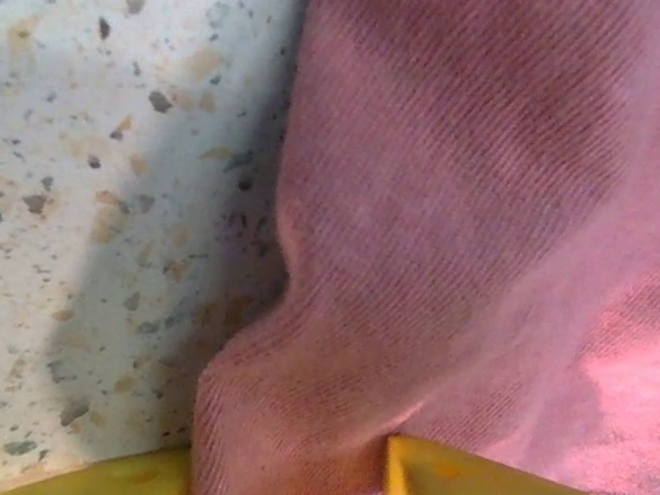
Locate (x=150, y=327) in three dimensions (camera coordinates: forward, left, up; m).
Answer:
(0.072, 0.021, -0.010)

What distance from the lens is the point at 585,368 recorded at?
10.6cm

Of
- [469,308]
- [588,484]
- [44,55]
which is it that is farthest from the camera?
[588,484]

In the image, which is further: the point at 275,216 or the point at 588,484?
the point at 588,484

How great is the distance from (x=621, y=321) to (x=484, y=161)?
5.3 cm

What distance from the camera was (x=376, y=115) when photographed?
0.200 ft

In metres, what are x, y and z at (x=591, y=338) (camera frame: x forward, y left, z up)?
(0.102, -0.042, -0.015)

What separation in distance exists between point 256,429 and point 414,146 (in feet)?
0.127

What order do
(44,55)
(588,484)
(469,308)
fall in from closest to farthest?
(44,55) < (469,308) < (588,484)

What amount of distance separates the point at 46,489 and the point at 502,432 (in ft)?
0.220

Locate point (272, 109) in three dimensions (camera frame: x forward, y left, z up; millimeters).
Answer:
(65, 6, 15)

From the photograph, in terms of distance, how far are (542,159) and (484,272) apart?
1.4 cm

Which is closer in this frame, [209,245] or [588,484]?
[209,245]

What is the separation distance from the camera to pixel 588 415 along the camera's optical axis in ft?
0.373

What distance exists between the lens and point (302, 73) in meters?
0.060

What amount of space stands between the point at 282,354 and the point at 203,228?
0.017 m

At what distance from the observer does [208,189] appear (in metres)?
0.066

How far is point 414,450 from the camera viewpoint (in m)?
0.084

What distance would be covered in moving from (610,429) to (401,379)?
0.062 m

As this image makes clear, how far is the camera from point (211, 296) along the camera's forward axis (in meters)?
0.073

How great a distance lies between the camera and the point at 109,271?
6.5 cm

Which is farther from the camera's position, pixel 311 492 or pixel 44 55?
pixel 311 492

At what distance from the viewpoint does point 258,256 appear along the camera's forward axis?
2.90 inches
